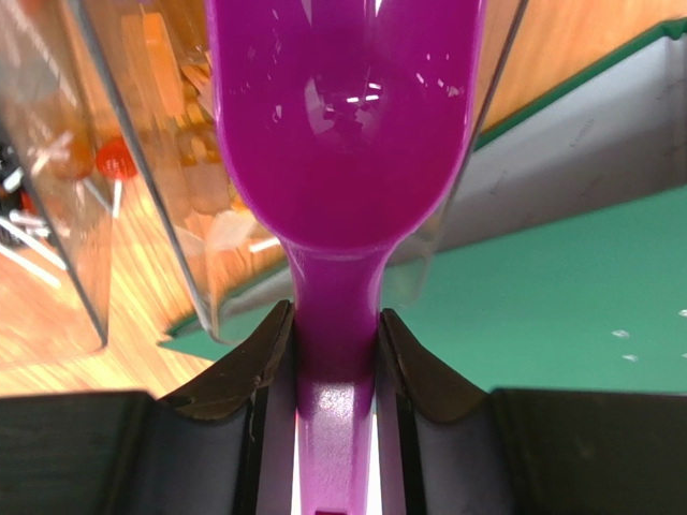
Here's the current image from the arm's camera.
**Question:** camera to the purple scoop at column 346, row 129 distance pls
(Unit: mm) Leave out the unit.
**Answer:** 99

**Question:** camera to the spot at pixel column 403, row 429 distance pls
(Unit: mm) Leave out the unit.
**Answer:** 67

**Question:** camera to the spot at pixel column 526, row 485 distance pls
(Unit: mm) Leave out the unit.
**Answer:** 32

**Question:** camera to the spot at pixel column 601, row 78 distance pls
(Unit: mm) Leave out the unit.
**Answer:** 185

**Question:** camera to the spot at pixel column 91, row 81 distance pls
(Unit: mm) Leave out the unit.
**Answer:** 143

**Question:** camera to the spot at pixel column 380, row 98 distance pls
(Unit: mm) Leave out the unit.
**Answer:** 97

